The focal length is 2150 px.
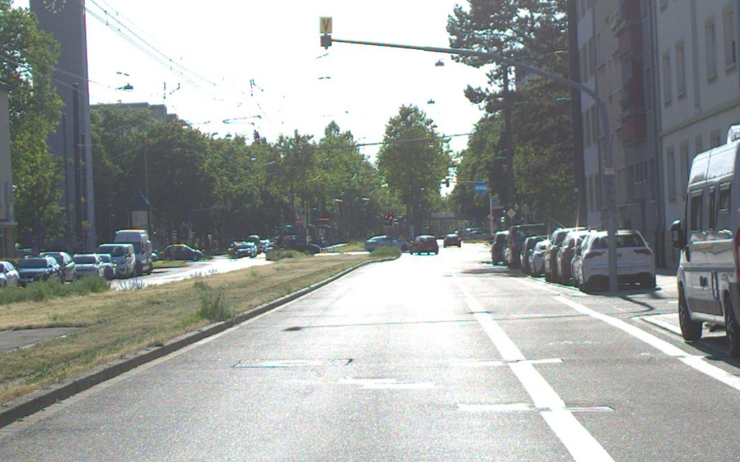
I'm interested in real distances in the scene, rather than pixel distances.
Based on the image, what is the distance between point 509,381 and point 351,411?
4.17 m

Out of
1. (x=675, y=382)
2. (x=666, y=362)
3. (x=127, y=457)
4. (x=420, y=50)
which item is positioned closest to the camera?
(x=127, y=457)

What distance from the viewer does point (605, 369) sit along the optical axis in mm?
24416

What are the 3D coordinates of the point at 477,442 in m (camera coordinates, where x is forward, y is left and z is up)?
(15.79, -0.79, -1.55)

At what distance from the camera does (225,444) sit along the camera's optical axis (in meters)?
15.7

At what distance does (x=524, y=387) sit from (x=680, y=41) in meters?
51.9

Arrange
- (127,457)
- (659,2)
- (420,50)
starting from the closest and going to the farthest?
1. (127,457)
2. (420,50)
3. (659,2)

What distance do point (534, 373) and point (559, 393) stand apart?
3.25 m

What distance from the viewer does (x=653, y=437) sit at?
52.9 feet

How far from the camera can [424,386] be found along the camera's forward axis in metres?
21.7

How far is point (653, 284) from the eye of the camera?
51.5 metres

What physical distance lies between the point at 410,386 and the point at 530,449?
255 inches

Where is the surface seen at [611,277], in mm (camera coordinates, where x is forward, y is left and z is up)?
(51208, -5747, -1095)

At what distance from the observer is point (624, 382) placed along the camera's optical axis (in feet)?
72.8

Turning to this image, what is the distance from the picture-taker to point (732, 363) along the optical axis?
25031 millimetres

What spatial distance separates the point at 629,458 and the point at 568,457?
45 cm

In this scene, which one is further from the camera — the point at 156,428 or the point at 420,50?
the point at 420,50

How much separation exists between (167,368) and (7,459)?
10.6m

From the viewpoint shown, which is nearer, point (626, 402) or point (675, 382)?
point (626, 402)

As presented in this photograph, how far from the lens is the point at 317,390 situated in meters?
21.2

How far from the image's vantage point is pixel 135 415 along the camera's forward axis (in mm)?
18408

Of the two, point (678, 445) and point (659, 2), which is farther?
point (659, 2)

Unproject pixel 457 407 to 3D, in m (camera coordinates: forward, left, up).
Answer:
(18.92, -0.77, -1.55)
